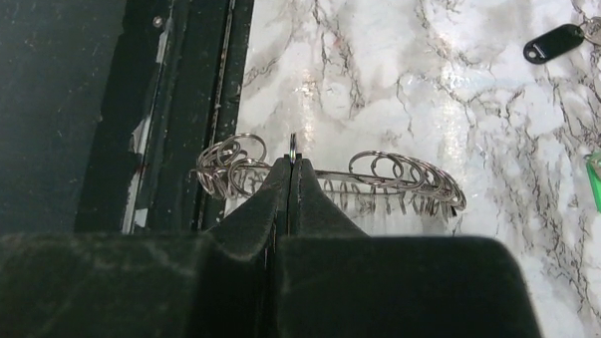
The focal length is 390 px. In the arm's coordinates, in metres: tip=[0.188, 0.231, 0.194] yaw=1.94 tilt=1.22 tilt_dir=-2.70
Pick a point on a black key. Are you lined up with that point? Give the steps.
Black key: pixel (563, 39)
Where the gripper would land if it went straight down: (349, 215)
Error right in the picture ≈ 0.184 m
Error up in the picture ≈ 0.135 m
Picture right, in the arm's axes = (cos(yaw), sin(yaw)) = (cos(1.94), sin(1.94)) = (-0.361, 0.933)
Picture up, in the arm's axes = (-sin(yaw), cos(yaw)) = (-0.933, -0.361)
Move = error right × picture right + error up × picture up = 0.184 × (-0.361, 0.933) + 0.135 × (-0.933, -0.361) = (-0.192, 0.123) m
Target = tip + move = (0.188, 0.231) + (-0.192, 0.123) = (-0.004, 0.354) m
Length of the move = √((-0.192)² + 0.123²) = 0.228 m
Lined up (within 0.02 m)? 0.228 ≥ 0.02, so no
